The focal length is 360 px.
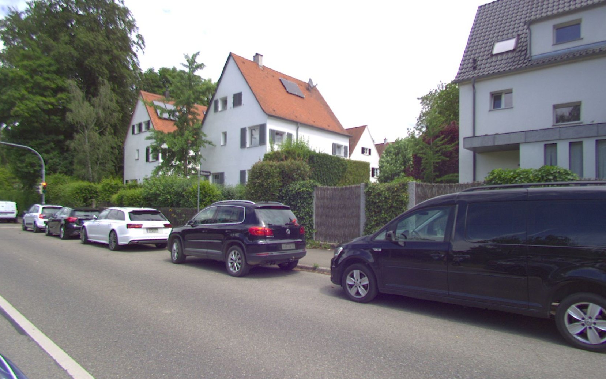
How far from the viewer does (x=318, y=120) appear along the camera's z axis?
28.4m

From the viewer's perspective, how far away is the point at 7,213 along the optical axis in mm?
30325

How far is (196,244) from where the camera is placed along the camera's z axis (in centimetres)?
903

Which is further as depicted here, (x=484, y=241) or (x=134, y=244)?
(x=134, y=244)

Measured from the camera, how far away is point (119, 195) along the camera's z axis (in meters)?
23.1

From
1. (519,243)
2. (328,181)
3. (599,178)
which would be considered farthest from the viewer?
(328,181)

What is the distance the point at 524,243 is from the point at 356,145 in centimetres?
4406

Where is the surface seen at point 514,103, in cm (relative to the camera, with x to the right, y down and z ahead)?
(893, -352, 1542)

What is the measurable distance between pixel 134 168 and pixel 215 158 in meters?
13.4

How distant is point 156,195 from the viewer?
19.6 m

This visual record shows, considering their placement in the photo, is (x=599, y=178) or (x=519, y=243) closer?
(x=519, y=243)

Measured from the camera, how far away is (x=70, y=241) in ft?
51.6

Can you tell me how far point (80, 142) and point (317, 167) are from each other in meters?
27.9

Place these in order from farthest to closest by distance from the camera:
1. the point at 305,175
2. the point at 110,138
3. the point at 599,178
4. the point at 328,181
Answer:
the point at 110,138
the point at 328,181
the point at 305,175
the point at 599,178

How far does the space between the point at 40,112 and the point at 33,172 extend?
548 centimetres

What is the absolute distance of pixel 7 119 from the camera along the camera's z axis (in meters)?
34.6

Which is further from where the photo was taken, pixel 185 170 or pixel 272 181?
pixel 185 170

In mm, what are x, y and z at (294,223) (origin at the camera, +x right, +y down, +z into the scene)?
(-196, 756, 8292)

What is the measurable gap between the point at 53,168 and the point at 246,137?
22059mm

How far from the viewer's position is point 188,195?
17.8 metres

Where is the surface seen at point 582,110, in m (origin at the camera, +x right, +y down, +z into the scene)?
(10.85, -2.99, 14.23)

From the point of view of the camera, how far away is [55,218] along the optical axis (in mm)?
16978

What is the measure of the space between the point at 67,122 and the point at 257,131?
968 inches
